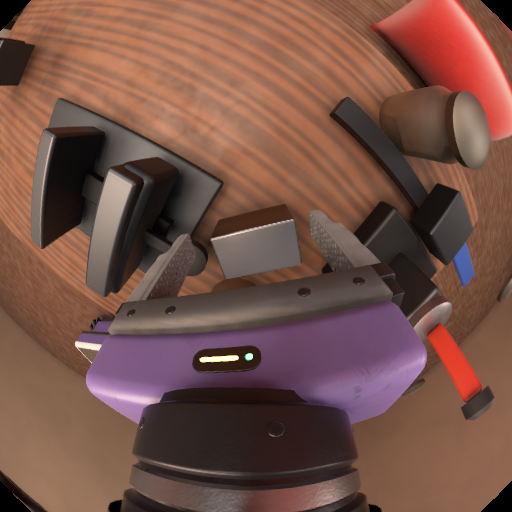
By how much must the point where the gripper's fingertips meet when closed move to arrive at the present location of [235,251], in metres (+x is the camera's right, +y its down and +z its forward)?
(-0.016, 0.016, 0.030)

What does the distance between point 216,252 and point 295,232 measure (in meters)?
0.085

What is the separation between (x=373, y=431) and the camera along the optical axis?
1161mm

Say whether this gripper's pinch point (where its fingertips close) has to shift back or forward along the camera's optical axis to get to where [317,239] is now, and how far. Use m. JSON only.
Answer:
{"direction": "back", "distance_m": 0.022}

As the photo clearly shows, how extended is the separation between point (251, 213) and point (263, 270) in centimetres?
7.1

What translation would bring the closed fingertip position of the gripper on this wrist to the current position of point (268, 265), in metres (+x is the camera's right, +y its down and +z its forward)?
(0.019, 0.031, 0.039)

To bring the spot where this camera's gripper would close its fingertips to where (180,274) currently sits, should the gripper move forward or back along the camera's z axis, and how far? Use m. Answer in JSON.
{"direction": "back", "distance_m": 0.034}

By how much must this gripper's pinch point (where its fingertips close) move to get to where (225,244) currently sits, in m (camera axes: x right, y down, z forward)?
(-0.026, 0.008, 0.026)

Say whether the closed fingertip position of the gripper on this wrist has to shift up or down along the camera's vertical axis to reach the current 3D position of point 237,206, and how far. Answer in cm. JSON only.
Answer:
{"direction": "up", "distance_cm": 4.2}

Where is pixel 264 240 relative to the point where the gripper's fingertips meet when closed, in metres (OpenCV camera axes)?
(0.014, 0.004, 0.024)

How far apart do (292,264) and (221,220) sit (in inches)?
4.03

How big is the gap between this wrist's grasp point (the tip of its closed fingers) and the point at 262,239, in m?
0.027

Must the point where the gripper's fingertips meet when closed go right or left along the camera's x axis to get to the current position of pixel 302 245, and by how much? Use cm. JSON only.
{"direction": "right", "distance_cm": 7.0}

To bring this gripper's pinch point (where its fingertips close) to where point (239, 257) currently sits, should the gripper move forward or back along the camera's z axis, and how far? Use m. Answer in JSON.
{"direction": "forward", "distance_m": 0.033}

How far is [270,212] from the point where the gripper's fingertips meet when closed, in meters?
0.059

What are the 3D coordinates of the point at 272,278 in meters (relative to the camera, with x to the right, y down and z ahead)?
(0.025, 0.034, 0.305)

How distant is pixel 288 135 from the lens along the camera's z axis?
0.208m

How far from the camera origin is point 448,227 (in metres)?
0.182

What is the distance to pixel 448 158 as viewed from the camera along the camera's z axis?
0.128m

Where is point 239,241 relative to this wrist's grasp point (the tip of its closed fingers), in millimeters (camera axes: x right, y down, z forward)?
(-11, 5, 24)
